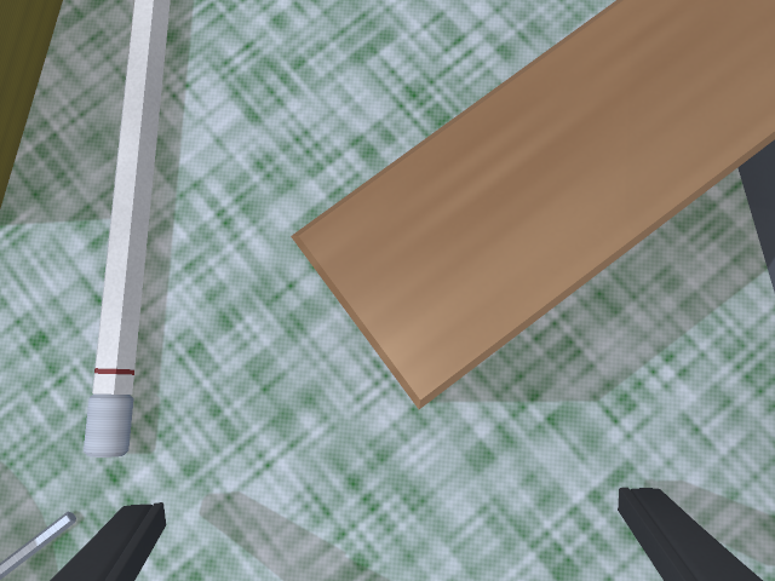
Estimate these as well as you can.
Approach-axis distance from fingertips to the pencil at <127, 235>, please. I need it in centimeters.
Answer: 2.9 centimeters forward.
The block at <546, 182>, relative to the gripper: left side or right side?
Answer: Right, as far as I can tell.
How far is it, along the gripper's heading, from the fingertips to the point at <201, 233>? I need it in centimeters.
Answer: Roughly 3.7 centimeters ahead of the tips.
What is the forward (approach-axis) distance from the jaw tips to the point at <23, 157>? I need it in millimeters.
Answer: 47 millimeters more.
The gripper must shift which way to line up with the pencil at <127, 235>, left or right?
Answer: Left, judging by the image.
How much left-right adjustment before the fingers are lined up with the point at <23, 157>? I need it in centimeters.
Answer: 9.4 centimeters left.
